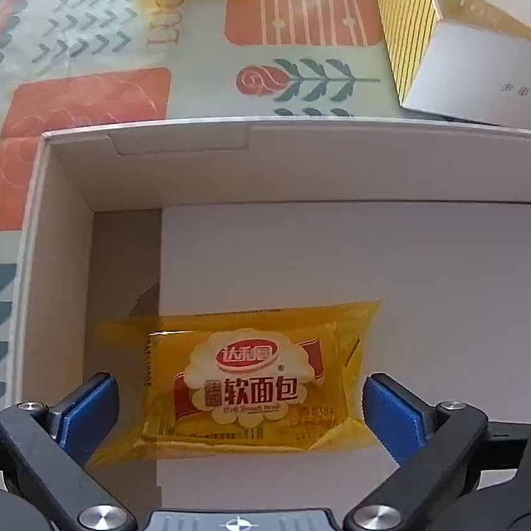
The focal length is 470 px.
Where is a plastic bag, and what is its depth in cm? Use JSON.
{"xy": [237, 380], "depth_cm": 16.8}
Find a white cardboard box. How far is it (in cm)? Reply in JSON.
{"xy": [513, 19], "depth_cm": 17.6}
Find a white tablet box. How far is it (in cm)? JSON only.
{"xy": [503, 247], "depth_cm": 20.2}
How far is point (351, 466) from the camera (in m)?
0.175
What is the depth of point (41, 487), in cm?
6.6
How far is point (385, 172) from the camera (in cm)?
18.9
